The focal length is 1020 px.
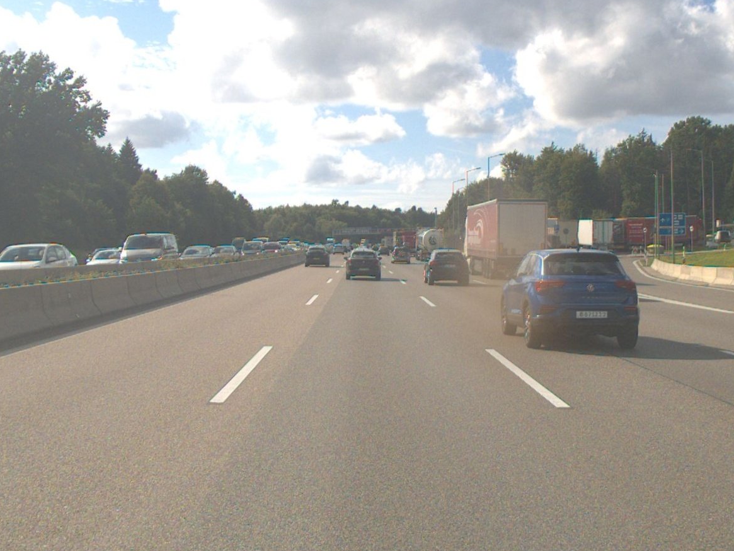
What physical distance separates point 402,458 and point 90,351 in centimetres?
876

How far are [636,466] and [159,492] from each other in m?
3.37

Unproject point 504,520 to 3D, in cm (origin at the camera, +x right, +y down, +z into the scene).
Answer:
(79, 135, 589)

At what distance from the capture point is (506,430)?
28.9ft

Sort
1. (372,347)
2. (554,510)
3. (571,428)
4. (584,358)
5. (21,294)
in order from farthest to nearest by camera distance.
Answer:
(21,294), (372,347), (584,358), (571,428), (554,510)

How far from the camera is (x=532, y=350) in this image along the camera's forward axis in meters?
15.8

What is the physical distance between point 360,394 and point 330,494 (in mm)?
4536

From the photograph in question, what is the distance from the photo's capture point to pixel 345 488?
6.65 meters

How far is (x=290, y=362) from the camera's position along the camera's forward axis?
1398 cm

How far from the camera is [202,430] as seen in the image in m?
8.74

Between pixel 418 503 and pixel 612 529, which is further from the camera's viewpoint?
pixel 418 503

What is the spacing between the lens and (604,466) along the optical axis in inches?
289

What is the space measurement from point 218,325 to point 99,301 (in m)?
3.86

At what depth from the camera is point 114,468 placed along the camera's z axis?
7.18 m

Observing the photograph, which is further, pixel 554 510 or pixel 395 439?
pixel 395 439

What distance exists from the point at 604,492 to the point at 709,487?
744mm

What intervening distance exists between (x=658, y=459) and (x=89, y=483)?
13.4 ft

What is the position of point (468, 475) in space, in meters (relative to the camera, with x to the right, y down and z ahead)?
(0.70, 1.32, 7.05)

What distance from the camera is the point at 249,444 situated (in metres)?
8.16

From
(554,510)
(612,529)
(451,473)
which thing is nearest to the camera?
(612,529)

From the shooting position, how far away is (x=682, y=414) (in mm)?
9538

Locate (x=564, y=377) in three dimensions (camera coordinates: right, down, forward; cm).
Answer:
(243, 119, 1246)
